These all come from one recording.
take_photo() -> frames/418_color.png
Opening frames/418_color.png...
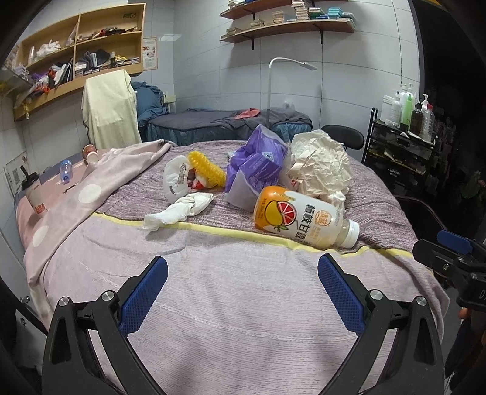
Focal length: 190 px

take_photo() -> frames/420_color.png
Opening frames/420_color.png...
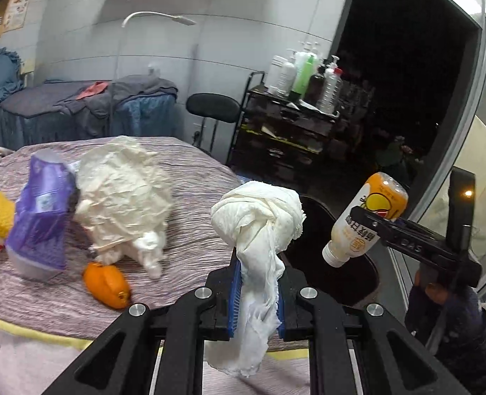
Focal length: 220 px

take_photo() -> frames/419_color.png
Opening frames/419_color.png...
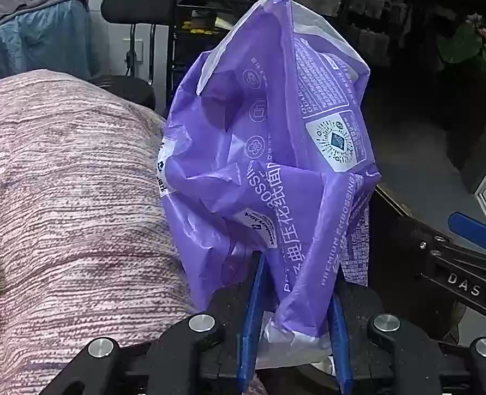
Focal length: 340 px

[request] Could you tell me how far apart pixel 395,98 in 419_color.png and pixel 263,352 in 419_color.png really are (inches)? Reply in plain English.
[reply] Roughly 95.3 in.
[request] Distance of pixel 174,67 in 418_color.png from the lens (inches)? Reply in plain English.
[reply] Maybe 87.0 in.
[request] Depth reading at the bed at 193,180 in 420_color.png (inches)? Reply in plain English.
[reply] About 14.0 in.
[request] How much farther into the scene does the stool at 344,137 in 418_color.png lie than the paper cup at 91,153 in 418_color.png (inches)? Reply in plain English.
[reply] by 13.9 in
